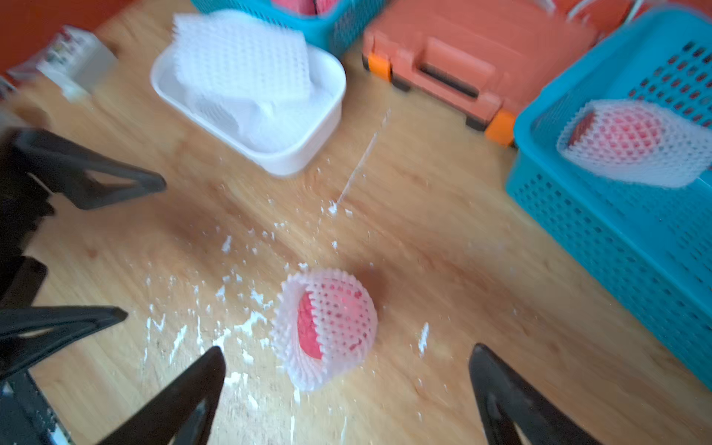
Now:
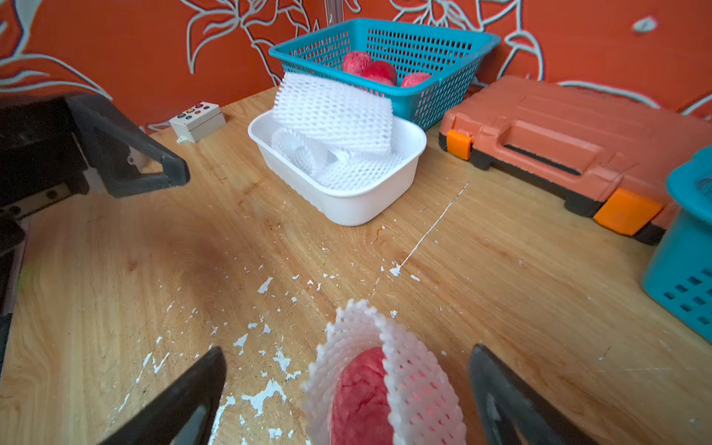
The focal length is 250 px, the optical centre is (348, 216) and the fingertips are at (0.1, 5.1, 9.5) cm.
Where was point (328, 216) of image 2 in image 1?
[266, 169]
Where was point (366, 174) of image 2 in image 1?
[294, 122]
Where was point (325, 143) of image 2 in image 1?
[244, 99]
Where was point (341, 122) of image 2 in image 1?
[256, 75]
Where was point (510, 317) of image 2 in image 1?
[416, 229]
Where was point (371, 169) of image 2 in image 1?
[298, 115]
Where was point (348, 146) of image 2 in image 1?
[269, 98]
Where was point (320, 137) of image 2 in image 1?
[238, 95]
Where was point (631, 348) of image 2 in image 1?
[488, 233]
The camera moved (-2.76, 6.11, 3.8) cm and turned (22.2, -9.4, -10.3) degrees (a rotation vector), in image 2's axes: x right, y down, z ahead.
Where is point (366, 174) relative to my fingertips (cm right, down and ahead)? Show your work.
In image 1: (294, 122)
Lens distortion: small, but non-square pixels can throw off triangulation
Depth by eye ≈ 31.0 cm
Right of the camera ≈ 2.3 cm
Down from the camera ≈ -5.0 cm
Offset = (right, down, depth) - fingertips = (2.3, -5.0, 31.0) - (0.1, 5.1, 9.5) = (2.2, -10.1, 21.5) cm
Between the fingers? no
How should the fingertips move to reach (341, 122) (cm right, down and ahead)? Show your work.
In image 1: (256, 75)
Lens distortion: small
Corrected for the turn = (256, 75) rotated by (-22.2, 9.4, 10.3) degrees = (323, 179)
Shift in y = 179 - 122 = 57 px
Pixels from centre = 179 - 216 = -37 px
Depth = (focal length · move down - pixels from centre · move ahead) / shift = (250 · 6.11 - (-37) · 3.8) / 57 = (1527.5 - (-140.6)) / 57 = 1668.1 / 57 = 29.3 cm
Right of the camera ≈ -0.8 cm
Down from the camera ≈ -10.3 cm
Offset = (right, down, depth) - fingertips = (-0.8, -10.3, 29.3) - (0.1, 5.1, 9.5) = (-0.9, -15.4, 19.8) cm
Between the fingers? no
